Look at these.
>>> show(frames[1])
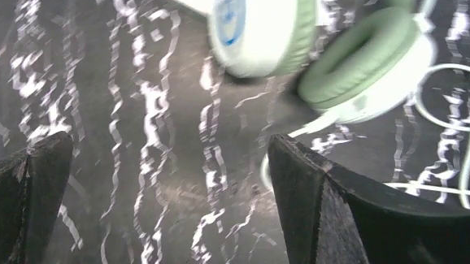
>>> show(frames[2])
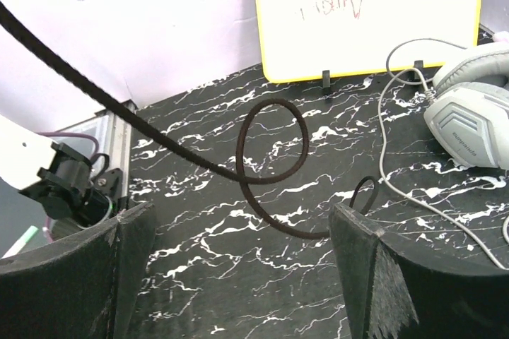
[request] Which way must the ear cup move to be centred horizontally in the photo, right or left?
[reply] left
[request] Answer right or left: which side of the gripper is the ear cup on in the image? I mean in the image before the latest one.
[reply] right
